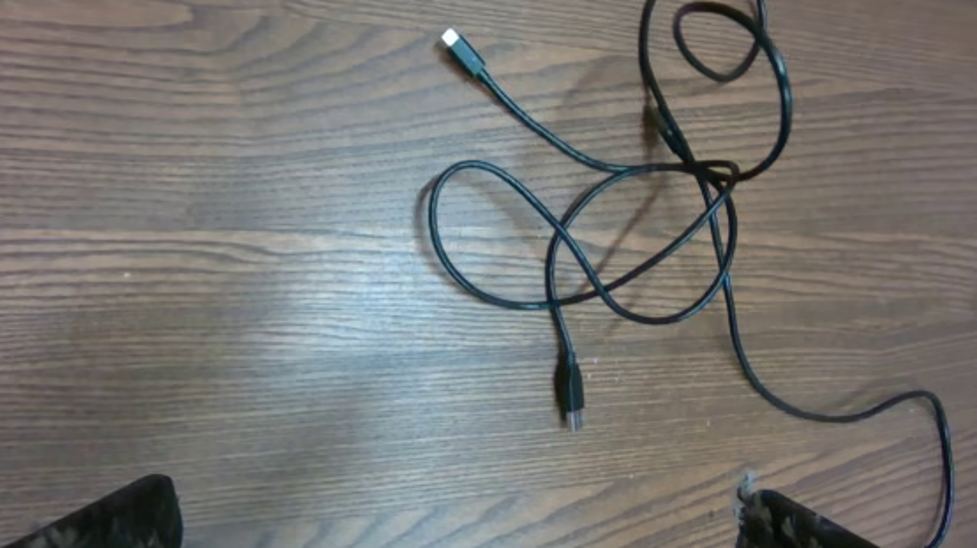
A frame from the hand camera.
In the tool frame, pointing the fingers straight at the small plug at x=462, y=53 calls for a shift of 0.3 centimetres left and 5.9 centimetres up.
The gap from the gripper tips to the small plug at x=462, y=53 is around 31.0 centimetres.
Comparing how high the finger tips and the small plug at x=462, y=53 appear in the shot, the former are lower.
